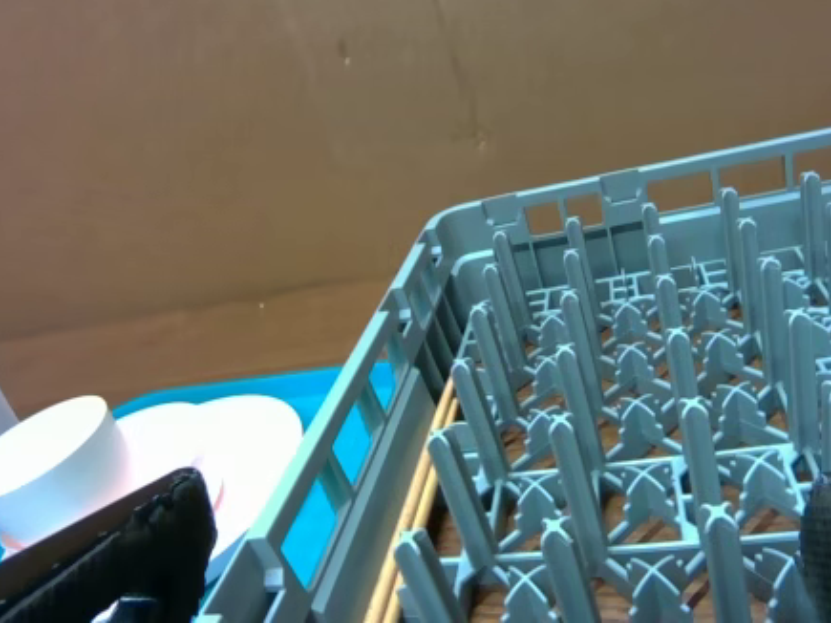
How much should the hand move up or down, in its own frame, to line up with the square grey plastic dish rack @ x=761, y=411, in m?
The TCP, moving up or down in the gripper frame to center on the square grey plastic dish rack @ x=761, y=411, needs to go 0.126 meters down.

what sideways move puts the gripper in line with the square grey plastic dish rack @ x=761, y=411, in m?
0.132 meters to the right to line up with the square grey plastic dish rack @ x=761, y=411.

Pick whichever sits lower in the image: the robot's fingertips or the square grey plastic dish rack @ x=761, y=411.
The robot's fingertips are lower in the image.

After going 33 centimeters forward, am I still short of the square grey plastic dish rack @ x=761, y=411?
no

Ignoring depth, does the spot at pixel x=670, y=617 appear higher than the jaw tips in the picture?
No.

